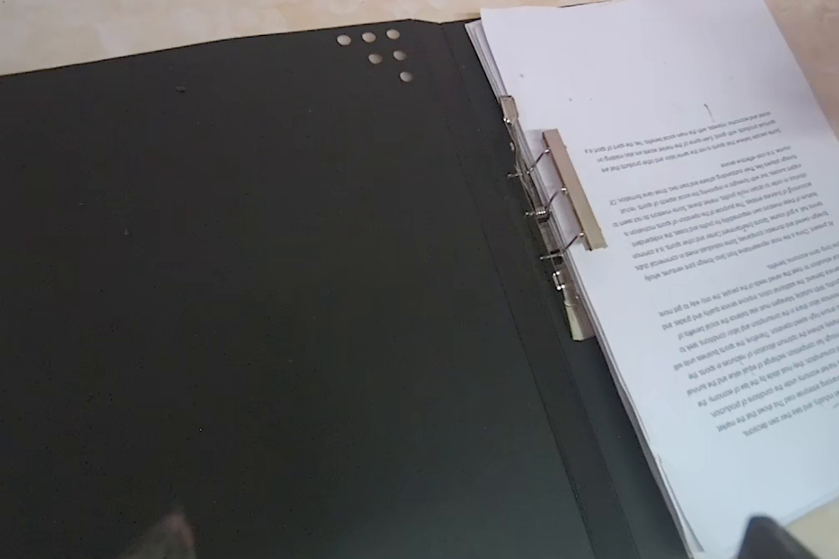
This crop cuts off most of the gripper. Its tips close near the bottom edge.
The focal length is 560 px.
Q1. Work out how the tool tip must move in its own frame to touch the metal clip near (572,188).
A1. right by 62 millimetres, down by 29 millimetres, forward by 214 millimetres

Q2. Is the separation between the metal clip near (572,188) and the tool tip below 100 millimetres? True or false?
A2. false

